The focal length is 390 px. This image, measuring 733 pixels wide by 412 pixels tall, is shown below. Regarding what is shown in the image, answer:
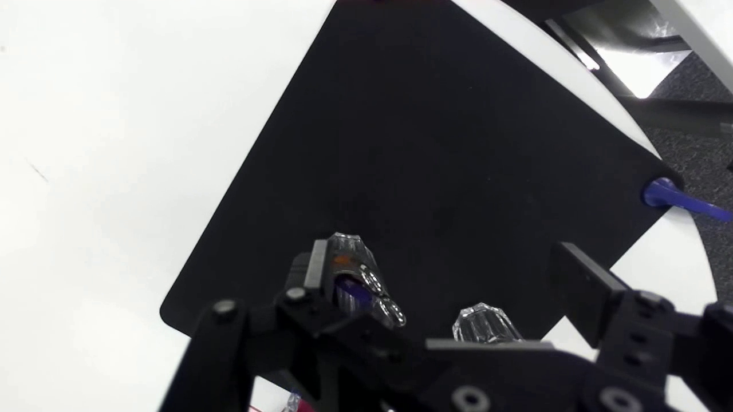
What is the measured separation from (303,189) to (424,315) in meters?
0.189

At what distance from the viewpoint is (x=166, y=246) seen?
1.330 ft

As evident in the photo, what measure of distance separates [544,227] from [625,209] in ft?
0.259

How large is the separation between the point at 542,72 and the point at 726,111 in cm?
24.8

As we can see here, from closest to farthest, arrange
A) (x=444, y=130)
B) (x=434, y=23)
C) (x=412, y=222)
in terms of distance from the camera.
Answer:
(x=434, y=23)
(x=444, y=130)
(x=412, y=222)

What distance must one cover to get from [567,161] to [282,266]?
30.1cm

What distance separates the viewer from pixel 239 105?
14.23 inches

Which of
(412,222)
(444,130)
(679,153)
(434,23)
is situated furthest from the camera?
(679,153)

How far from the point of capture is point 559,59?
34.8 cm

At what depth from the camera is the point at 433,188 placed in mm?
384

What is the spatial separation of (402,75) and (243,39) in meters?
0.144

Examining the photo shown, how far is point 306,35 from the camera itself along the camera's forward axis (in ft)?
1.124

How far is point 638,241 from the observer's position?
0.398 m

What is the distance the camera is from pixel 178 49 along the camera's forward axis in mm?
347

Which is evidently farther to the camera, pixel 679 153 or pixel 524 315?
pixel 679 153

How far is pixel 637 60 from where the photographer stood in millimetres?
748

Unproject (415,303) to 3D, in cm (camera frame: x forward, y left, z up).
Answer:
(42.4, -5.9, -10.6)

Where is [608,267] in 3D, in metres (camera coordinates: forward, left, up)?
(0.407, -0.257, -0.064)

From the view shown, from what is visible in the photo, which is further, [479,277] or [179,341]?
[179,341]

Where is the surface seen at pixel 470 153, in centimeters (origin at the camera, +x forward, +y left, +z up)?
(37.3, -10.4, 4.9)

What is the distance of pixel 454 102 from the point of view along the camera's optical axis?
14.12 inches

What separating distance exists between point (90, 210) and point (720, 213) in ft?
1.970
